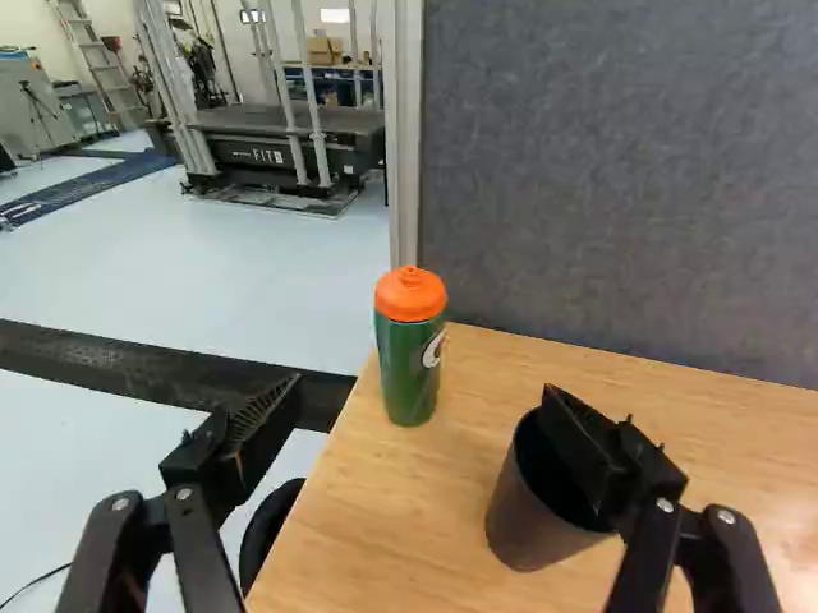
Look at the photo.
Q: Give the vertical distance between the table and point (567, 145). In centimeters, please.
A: Its height is 29.0 centimeters.
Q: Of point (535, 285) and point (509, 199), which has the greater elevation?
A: It's point (509, 199).
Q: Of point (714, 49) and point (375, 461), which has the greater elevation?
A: Point (714, 49) is higher.
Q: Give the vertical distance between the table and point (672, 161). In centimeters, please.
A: It's 28.4 centimeters up.
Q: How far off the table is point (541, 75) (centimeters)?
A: It's 35.6 centimeters up.
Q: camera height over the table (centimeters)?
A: It's 38.3 centimeters up.
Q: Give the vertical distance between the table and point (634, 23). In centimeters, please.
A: It's 40.3 centimeters up.
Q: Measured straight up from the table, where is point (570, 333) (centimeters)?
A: It's 0.0 centimeters up.
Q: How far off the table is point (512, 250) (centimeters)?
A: It's 14.3 centimeters up.
